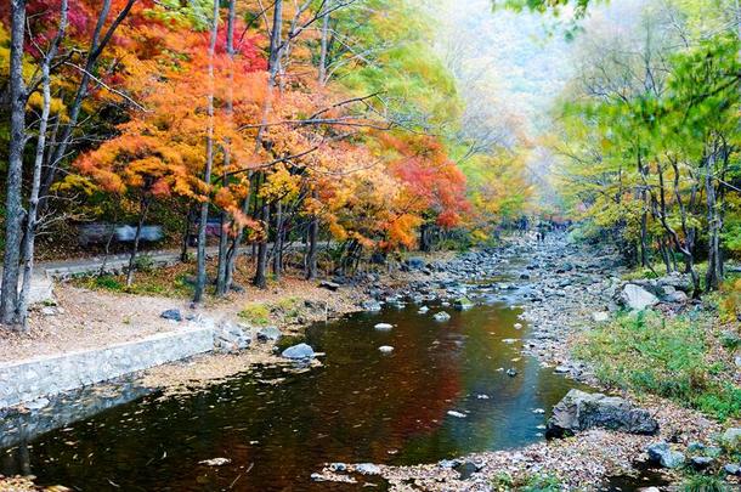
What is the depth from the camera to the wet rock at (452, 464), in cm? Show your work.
Opposite edges: (438, 463), (462, 463)
Actual size across the view ~ 33.6 cm
Size in pixels = 462 - 438 = 24 px
Focal length ~ 570 px
Depth = focal length * actual size / size in pixels = 570 * 33.6 / 24 = 798.0 cm
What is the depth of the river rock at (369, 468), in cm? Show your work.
Opposite edges: (355, 469), (380, 469)
Actual size across the view ~ 36.0 cm
Size in pixels = 380 - 355 = 25 px
Depth = focal length * actual size / size in pixels = 570 * 36.0 / 25 = 820.8 cm
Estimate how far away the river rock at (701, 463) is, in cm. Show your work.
Opposite edges: (690, 462), (713, 462)
Actual size across the view ~ 32.4 cm
Size in pixels = 713 - 690 = 23 px
Depth = focal length * actual size / size in pixels = 570 * 32.4 / 23 = 803.0 cm
